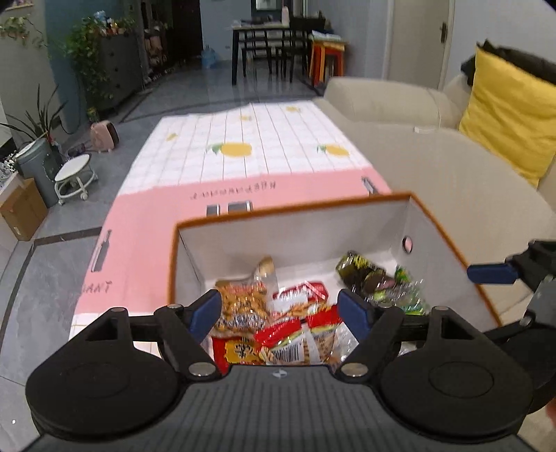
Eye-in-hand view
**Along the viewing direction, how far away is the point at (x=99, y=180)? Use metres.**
around 1.262m

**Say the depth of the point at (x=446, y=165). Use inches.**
around 22.3in

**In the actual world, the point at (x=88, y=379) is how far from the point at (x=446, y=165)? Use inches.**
around 29.4in

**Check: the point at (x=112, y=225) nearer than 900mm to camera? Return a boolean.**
true

